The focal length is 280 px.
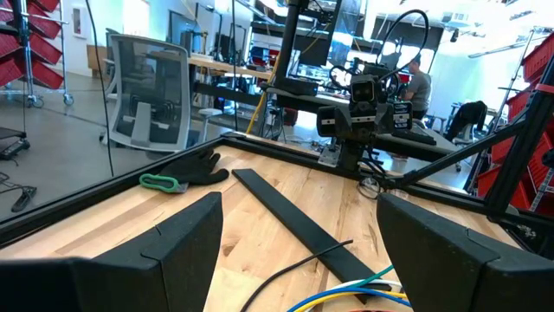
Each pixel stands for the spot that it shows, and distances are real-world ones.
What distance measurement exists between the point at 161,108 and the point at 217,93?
1510 millimetres

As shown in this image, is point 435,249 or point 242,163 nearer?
point 435,249

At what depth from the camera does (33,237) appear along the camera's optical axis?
34.2 cm

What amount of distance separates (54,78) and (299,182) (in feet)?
15.099

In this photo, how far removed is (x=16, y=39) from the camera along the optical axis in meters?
3.265

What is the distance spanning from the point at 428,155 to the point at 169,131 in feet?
4.757

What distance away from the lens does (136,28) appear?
4.058 m

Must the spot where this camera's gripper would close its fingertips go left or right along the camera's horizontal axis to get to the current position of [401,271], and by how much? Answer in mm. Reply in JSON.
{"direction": "right", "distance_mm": 29}

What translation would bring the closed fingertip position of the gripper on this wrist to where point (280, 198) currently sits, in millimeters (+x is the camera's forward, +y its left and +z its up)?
(432, 9, -58)

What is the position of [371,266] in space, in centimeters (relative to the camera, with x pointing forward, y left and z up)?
(39.8, -13.2, -15.3)

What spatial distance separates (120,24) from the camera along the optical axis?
4.138 m

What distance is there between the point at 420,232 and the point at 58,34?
506.9 centimetres

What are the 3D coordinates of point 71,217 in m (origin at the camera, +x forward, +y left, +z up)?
(0.389, 0.291, -0.083)

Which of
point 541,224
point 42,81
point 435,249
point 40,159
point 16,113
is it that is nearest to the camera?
point 435,249

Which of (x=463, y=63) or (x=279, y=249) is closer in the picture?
(x=279, y=249)

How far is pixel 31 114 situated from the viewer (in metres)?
3.434

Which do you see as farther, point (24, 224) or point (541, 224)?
point (541, 224)

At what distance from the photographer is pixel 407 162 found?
1010 mm

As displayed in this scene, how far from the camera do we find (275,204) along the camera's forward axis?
0.519 m

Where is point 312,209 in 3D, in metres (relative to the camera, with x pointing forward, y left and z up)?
(0.532, -0.062, -0.095)

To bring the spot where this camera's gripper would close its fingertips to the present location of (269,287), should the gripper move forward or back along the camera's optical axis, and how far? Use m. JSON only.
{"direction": "forward", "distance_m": 0.223}

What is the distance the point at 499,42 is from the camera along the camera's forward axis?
413.7 centimetres

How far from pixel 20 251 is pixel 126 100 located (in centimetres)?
160.5

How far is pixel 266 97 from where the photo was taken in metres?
1.277

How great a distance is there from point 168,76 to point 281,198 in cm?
143.4

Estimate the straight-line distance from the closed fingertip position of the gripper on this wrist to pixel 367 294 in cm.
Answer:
29.4

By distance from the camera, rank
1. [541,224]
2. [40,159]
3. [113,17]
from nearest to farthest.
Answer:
[541,224] → [40,159] → [113,17]
